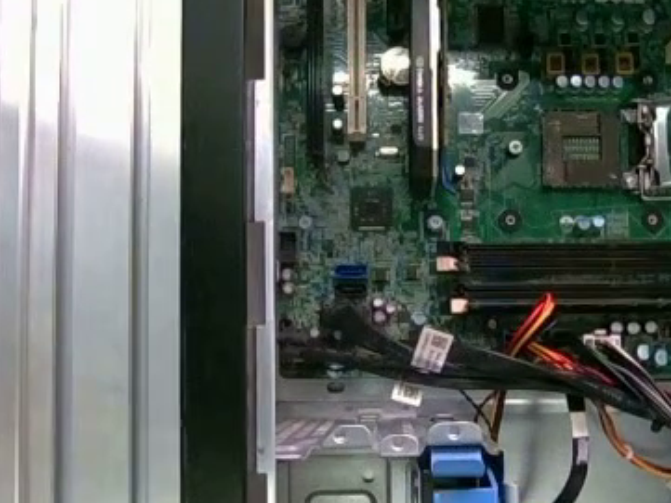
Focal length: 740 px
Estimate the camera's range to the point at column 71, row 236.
408 mm or so.
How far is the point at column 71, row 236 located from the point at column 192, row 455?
Estimated: 225 mm.
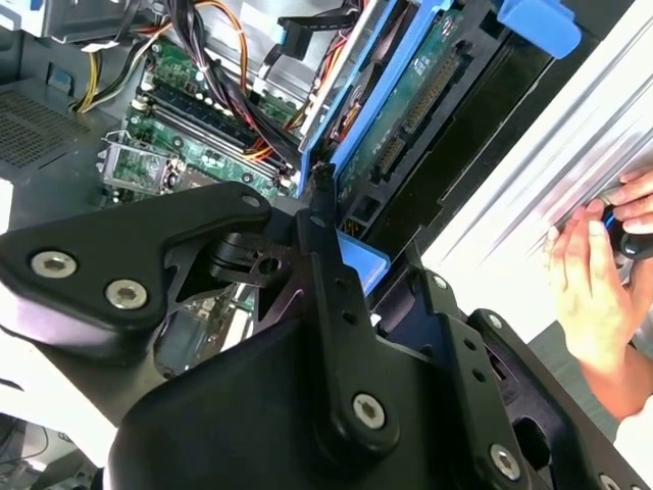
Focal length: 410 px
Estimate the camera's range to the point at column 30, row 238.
66 mm or so.
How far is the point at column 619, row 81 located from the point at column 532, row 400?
Estimated: 381 mm.
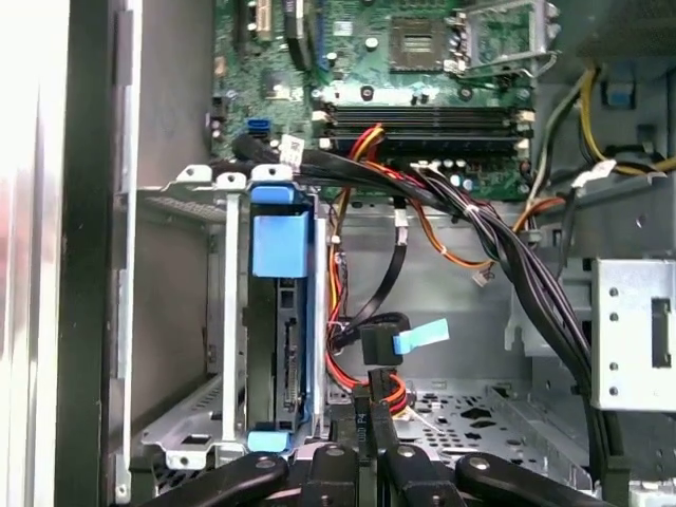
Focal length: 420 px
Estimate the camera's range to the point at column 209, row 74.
321 mm or so.
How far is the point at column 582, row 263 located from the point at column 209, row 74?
Estimated: 292 mm.
